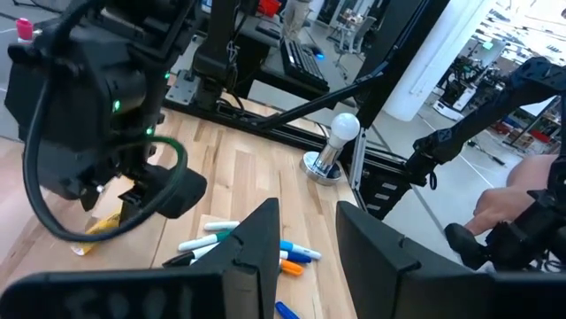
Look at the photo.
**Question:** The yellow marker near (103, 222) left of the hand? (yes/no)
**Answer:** yes

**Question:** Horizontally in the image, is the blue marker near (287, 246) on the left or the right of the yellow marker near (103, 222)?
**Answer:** right

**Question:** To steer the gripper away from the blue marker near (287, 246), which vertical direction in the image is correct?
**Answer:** up

